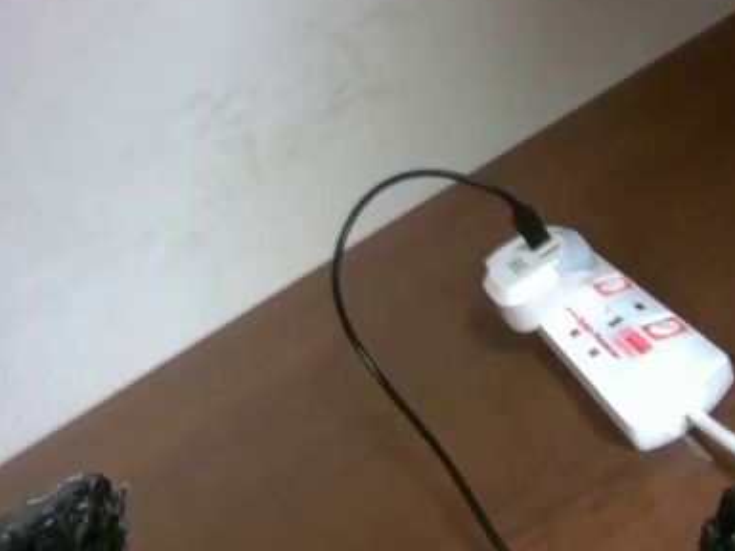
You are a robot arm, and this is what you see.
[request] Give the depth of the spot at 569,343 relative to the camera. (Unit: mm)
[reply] Approximately 360 mm.
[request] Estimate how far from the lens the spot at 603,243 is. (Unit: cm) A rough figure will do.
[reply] Approximately 46 cm.
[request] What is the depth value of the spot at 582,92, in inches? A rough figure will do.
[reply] Approximately 26 in.
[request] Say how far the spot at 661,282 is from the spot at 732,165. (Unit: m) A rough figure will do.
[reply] Approximately 0.14 m.
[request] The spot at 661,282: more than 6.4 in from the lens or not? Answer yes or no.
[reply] Yes.
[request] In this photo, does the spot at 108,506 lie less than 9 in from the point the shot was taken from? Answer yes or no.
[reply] Yes.
